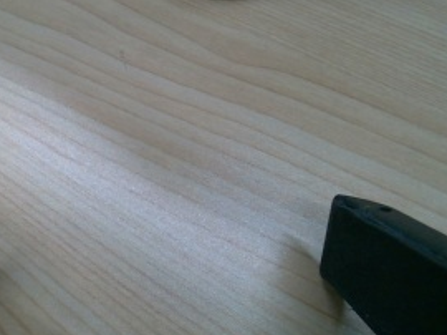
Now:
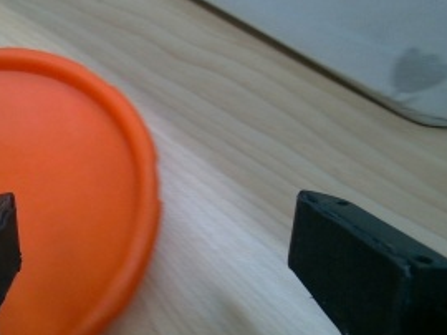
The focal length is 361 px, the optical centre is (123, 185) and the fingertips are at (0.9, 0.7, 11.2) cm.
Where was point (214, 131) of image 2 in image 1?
out of view
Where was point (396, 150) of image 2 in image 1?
[184, 24]
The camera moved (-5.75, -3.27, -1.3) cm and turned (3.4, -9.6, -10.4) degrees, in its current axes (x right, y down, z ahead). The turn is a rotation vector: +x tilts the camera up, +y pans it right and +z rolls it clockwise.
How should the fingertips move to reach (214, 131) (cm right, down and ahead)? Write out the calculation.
Match in image 1: out of view, so can't triangulate
Depth ≈ 16.2 cm
Right of the camera = (x − centre x) × depth / focal length = (214 − 123) × 16.2 / 361 = 4.1 cm
Down from the camera = (y − centre y) × depth / focal length = (131 − 185) × 16.2 / 361 = -2.4 cm
From the fingertips = (right, down, depth) − fingertips = (4.1, -2.4, 16.2) − (0.9, 0.7, 11.2) = (3.2, -3.1, 5.0) cm
Would closing now pinch that exact spot? no
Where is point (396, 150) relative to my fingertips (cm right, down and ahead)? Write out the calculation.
Match in image 1: (184, 24)
Lens distortion: small
Corrected for the turn = (184, 24) rotated by (-3.4, 9.6, 10.4) degrees = (274, 61)
Shift in x = 274 − 396 = -122 px
Pixels from centre = 274 − 123 = 151 px
Depth = (focal length × move right − pixels from centre × move ahead) / shift = (361 × (-5.75) − 151 × (-1.3)) / (-122) = (-2075.75 − (-196.3)) / (-122) = -1879.45 / (-122) = 15.4 cm
Right of the camera ≈ 11.8 cm
Down from the camera ≈ -1.5 cm
From the fingertips = (right, down, depth) − fingertips = (11.8, -1.5, 15.4) − (0.9, 0.7, 11.2) = (10.9, -2.2, 4.2) cm
Would closing now pinch that exact spot? no
